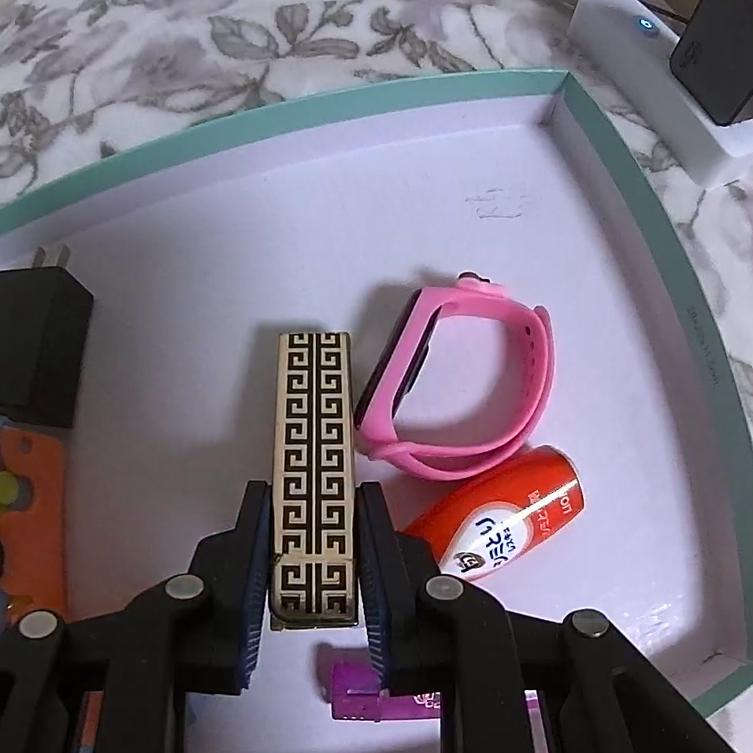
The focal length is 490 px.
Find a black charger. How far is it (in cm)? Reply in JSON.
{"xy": [24, 350], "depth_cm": 13.6}
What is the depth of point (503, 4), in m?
0.19
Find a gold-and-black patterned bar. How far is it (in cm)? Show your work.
Pixel: (313, 444)
Endpoints: (272, 481), (354, 478)
Span in pixels = √((354 − 272)² + (481 − 478)²) = 82 px
Real span ≈ 2.0 cm
Depth = focal length × real span / span in pixels = 490 × 2.0 / 82 = 12.0 cm
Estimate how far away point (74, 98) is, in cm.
20.6
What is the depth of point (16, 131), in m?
0.21
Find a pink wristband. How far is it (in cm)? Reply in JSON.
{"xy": [465, 389], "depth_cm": 14.4}
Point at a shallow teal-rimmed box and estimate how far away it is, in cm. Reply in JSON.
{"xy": [677, 259], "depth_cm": 12.2}
